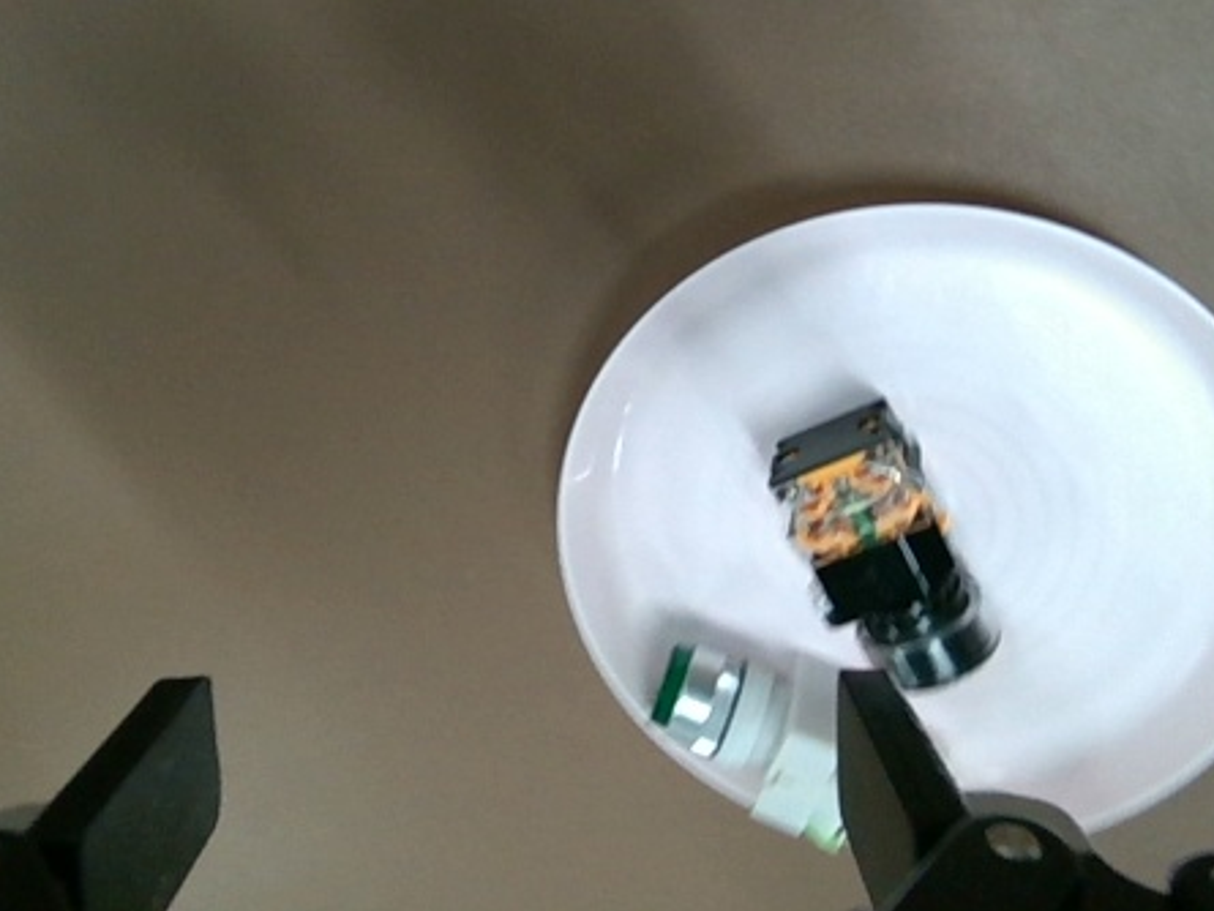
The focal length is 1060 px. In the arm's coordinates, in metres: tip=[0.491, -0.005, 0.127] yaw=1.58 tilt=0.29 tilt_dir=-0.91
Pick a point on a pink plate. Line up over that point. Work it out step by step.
Pink plate: at (1136, 440)
Spot straight below the gripper: (660, 396)
Offset right in the image ≈ 0.119 m
Offset up in the image ≈ -0.004 m
Image right, in the arm's axes = (cos(yaw), sin(yaw)) = (cos(1.58), sin(1.58)) = (-0.009, 1.000)
Image up, in the arm's axes = (-sin(yaw), cos(yaw)) = (-1.000, -0.009)
Move = offset right · image right + offset up · image up = 0.119 · (-0.009, 1.000) + (-0.004) · (-1.000, -0.009) = (0.003, 0.119) m
Goal = tip + move = (0.491, -0.005) + (0.003, 0.119) = (0.494, 0.114) m
Length of the move = √(0.003² + 0.119²) = 0.119 m
Lined up already (within 0.02 m)? 0.119 ≥ 0.02, so no
